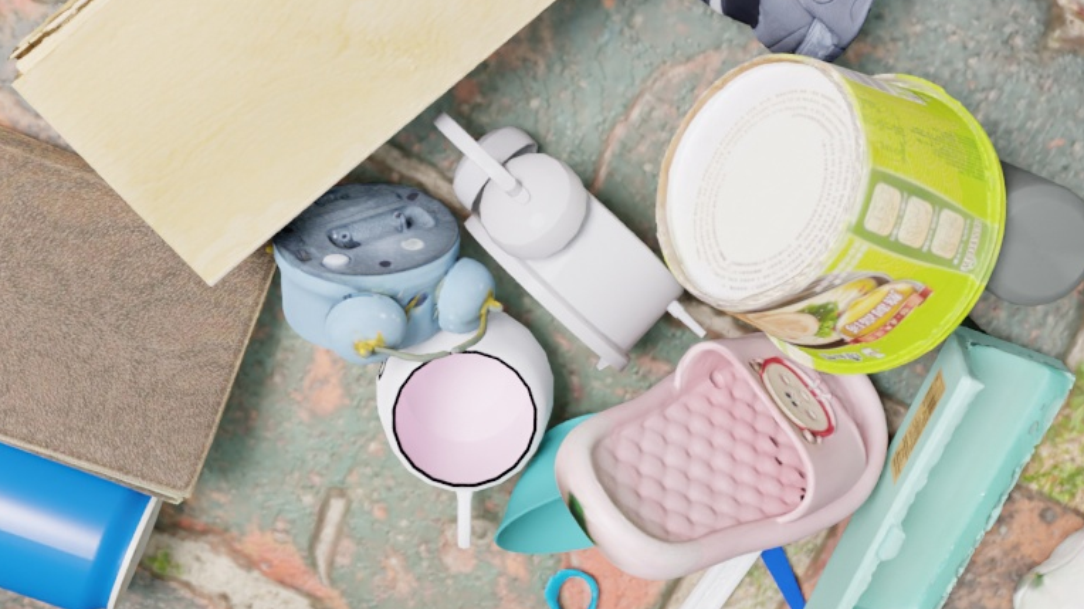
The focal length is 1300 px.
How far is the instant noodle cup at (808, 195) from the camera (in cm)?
59.9
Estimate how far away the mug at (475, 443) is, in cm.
66.7
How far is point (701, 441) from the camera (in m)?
0.589
